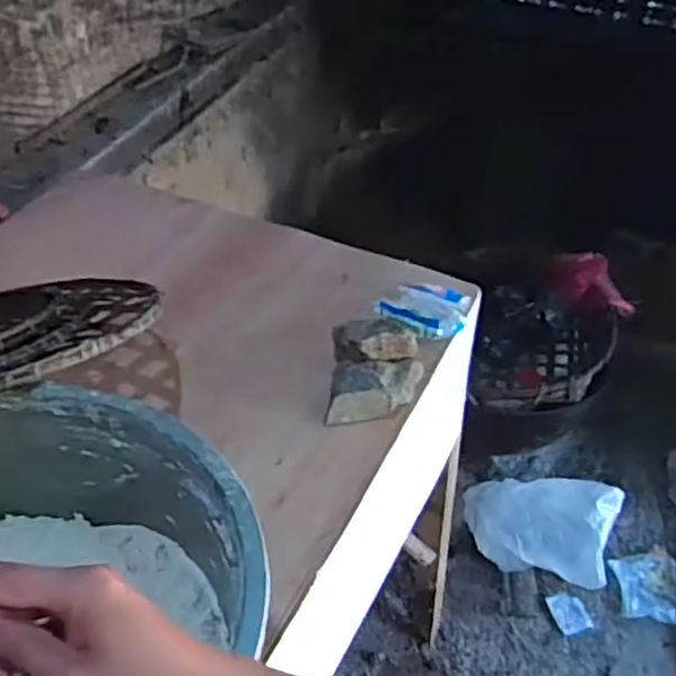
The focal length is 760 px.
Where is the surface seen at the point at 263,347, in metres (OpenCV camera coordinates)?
(-0.087, 0.018, 0.916)

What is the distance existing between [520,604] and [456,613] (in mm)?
156

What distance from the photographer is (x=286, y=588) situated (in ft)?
2.198

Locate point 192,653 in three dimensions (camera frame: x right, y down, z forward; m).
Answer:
(-0.068, 0.146, 0.331)

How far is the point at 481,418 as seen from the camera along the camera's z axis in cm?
172.5

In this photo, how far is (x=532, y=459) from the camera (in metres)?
2.074

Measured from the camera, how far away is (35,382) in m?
0.633

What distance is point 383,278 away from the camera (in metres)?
1.066

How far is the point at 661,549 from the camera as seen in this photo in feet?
5.823

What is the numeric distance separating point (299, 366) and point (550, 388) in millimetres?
864

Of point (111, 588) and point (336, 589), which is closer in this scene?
point (111, 588)

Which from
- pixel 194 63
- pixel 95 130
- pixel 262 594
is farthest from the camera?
pixel 194 63

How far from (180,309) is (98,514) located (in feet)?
1.199

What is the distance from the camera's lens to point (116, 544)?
0.630m

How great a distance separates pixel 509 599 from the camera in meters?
1.677

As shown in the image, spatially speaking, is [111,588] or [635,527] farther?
[635,527]

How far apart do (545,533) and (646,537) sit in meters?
0.339

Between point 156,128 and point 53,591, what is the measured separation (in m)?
1.405

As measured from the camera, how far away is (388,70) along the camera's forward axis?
7.265 ft

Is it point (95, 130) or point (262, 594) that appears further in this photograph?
point (95, 130)

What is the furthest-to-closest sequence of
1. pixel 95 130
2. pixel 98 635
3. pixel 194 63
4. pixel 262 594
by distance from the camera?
pixel 194 63 → pixel 95 130 → pixel 262 594 → pixel 98 635

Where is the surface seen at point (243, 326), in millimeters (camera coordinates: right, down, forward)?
(-114, -5, 950)

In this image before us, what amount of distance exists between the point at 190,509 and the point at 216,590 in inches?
2.85
